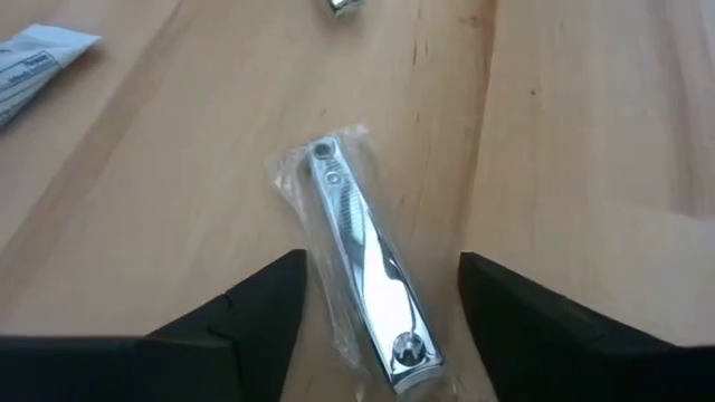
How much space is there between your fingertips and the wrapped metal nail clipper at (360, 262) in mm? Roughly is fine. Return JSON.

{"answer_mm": 16}

